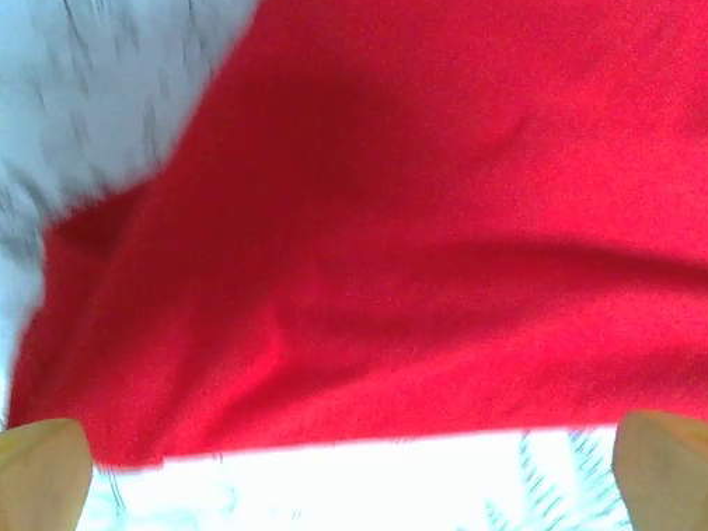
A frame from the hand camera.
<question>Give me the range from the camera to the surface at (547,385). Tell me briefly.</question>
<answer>Somewhere near 16.4 cm.</answer>
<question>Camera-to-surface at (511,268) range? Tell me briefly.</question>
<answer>Roughly 15.7 cm.</answer>
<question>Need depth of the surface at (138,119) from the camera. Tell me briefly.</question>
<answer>Close to 13.2 cm.</answer>
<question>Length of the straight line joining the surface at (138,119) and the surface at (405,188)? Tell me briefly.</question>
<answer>Roughly 7.1 cm in a straight line.</answer>
